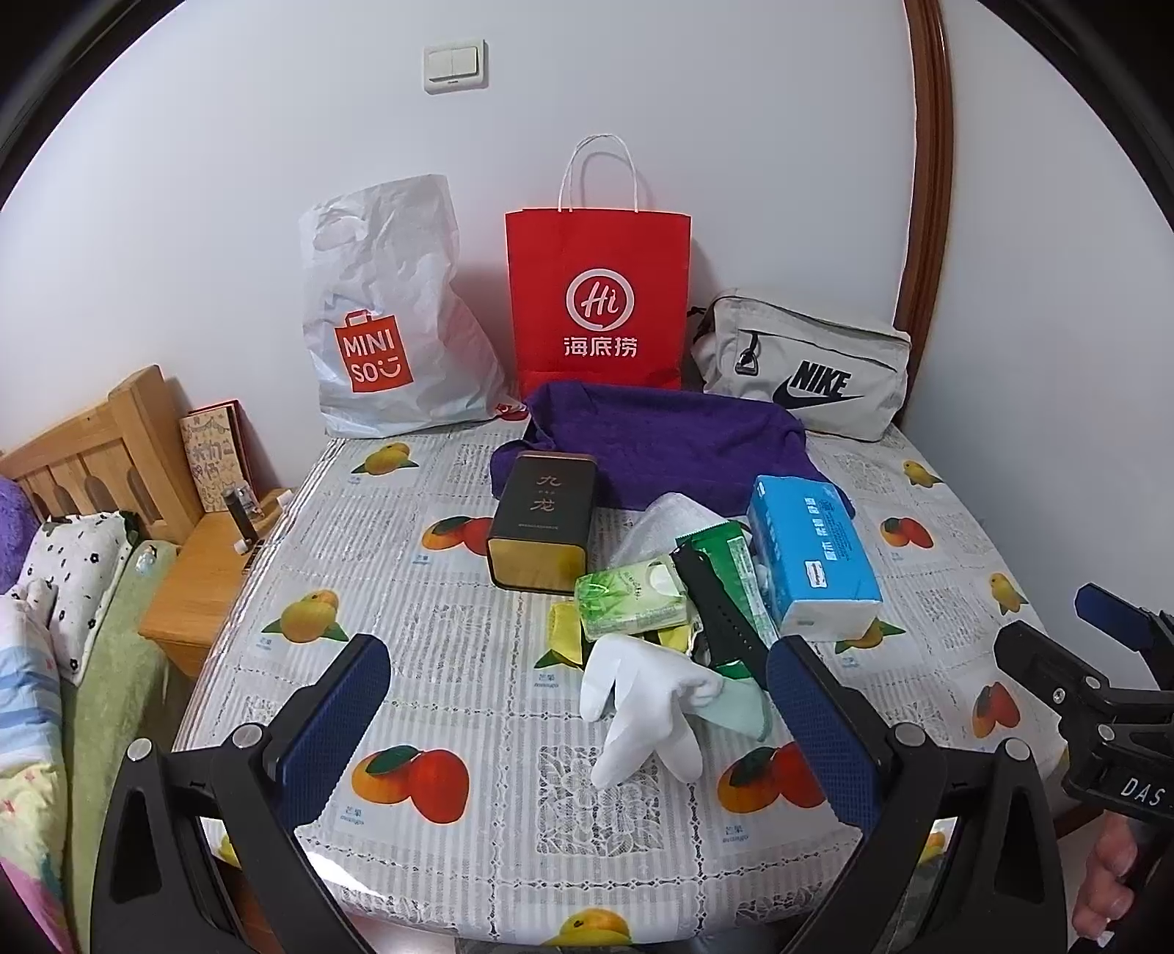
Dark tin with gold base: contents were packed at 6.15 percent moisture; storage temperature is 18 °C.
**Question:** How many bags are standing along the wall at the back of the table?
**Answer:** There are three bags along the wall.

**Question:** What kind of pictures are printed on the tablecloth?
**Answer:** Colourful fruit with green leaves

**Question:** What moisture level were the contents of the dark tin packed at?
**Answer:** The contents of the dark tin were packed at 6.15 percent moisture.

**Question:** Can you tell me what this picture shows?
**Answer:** A table with a fruit-print cloth holds bags, a purple cloth, a dark tin, a blue pack and a small pile of items including a white glove, with black gripper jaws in front and a bed to the left.

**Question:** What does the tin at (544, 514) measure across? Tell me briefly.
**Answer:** The tin at (544, 514): about 0.079 m.

